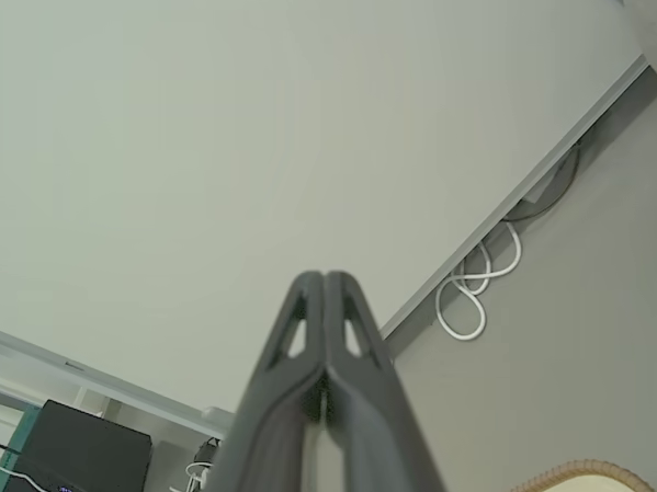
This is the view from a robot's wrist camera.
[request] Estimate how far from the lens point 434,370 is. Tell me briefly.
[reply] The distance between the lens and point 434,370 is 887 mm.
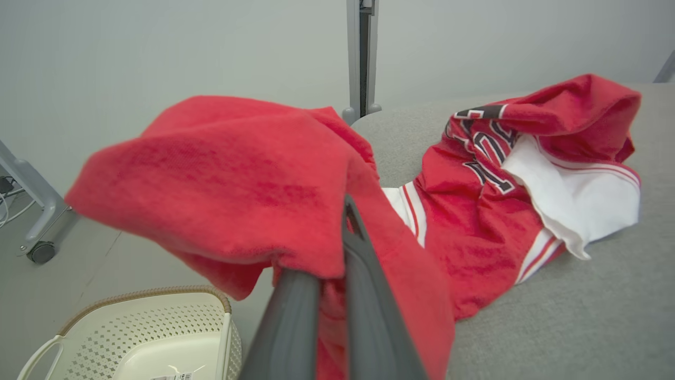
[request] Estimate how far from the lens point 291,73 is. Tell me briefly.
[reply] The distance between the lens and point 291,73 is 664 mm.
